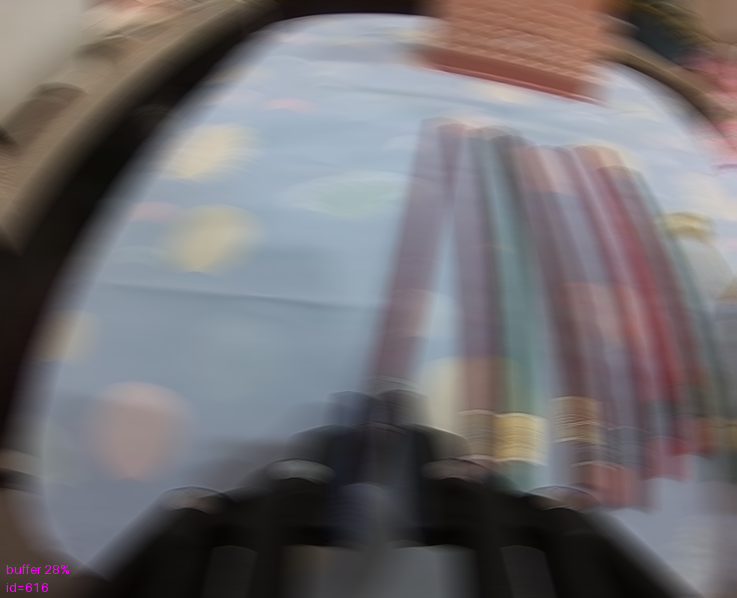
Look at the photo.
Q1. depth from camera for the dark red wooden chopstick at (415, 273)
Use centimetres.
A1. 16.5

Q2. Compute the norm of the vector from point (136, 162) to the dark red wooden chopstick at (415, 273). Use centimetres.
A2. 50.0

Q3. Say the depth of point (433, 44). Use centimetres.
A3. 27.4

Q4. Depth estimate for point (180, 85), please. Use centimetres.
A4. 43.3

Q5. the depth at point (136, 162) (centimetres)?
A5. 42.4

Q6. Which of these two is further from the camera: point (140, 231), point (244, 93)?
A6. point (244, 93)

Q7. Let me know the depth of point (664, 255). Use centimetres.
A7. 17.4

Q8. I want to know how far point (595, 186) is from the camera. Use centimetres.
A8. 20.2

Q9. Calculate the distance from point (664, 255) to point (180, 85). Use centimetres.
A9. 65.0

